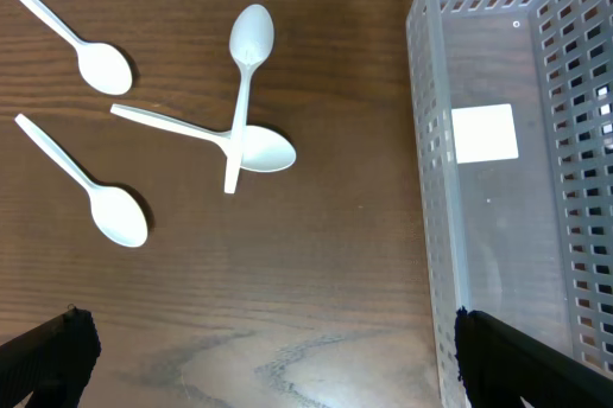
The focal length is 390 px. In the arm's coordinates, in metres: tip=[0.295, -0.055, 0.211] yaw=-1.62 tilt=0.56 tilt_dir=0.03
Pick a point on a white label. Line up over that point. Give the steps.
White label: pixel (484, 123)
Spot straight below the gripper: (283, 264)
Offset right in the image ≈ 0.162 m
Offset up in the image ≈ 0.116 m
Image right, in the arm's axes = (cos(yaw), sin(yaw)) = (cos(-1.62), sin(-1.62)) = (-0.049, -0.999)
Image up, in the arm's axes = (-sin(yaw), cos(yaw)) = (0.999, -0.049)
Move = offset right · image right + offset up · image up = 0.162 · (-0.049, -0.999) + 0.116 · (0.999, -0.049) = (0.108, -0.168) m
New position = tip + move = (0.295, -0.055) + (0.108, -0.168) = (0.403, -0.223) m
Distance to move = √(0.108² + (-0.168)²) = 0.200 m
Lined up already (within 0.02 m)? 0.200 ≥ 0.02, so no
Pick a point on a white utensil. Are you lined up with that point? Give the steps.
White utensil: pixel (117, 211)
Spot straight below the gripper: (283, 264)
Offset right in the image ≈ -0.138 m
Offset up in the image ≈ 0.041 m
Image right, in the arm's axes = (cos(yaw), sin(yaw)) = (cos(-1.62), sin(-1.62)) = (-0.049, -0.999)
Image up, in the arm's axes = (-sin(yaw), cos(yaw)) = (0.999, -0.049)
Move = offset right · image right + offset up · image up = -0.138 · (-0.049, -0.999) + 0.041 · (0.999, -0.049) = (0.048, 0.136) m
New position = tip + move = (0.295, -0.055) + (0.048, 0.136) = (0.343, 0.081) m
Distance to move = √(0.048² + 0.136²) = 0.144 m
Lined up (within 0.02 m)? 0.144 ≥ 0.02, so no
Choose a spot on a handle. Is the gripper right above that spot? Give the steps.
Handle: pixel (45, 142)
Spot straight below the gripper: (283, 264)
Offset right in the image ≈ -0.209 m
Offset up in the image ≈ 0.102 m
Image right, in the arm's axes = (cos(yaw), sin(yaw)) = (cos(-1.62), sin(-1.62)) = (-0.049, -0.999)
Image up, in the arm's axes = (-sin(yaw), cos(yaw)) = (0.999, -0.049)
Move = offset right · image right + offset up · image up = -0.209 · (-0.049, -0.999) + 0.102 · (0.999, -0.049) = (0.112, 0.204) m
New position = tip + move = (0.295, -0.055) + (0.112, 0.204) = (0.407, 0.149) m
Distance to move = √(0.112² + 0.204²) = 0.233 m
Lined up (within 0.02 m)? 0.233 ≥ 0.02, so no
